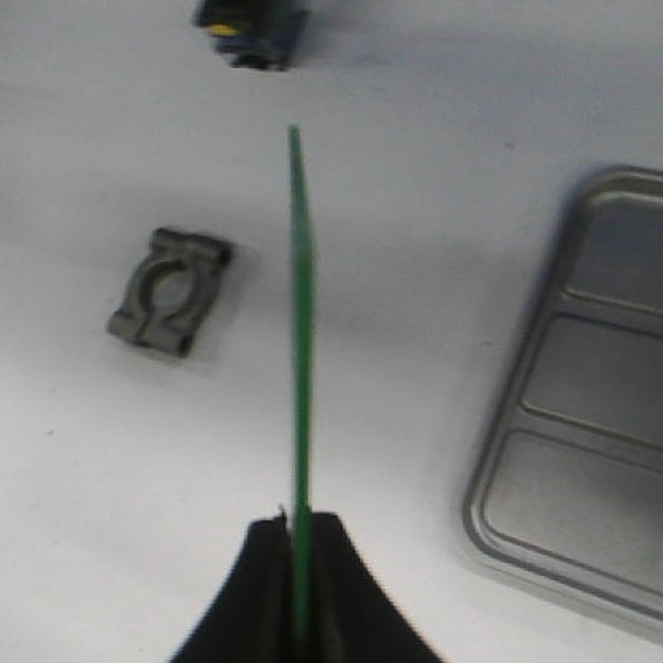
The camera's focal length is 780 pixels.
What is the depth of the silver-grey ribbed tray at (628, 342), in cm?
25.9
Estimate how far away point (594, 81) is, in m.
0.30
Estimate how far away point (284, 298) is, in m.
0.32
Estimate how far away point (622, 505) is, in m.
0.25
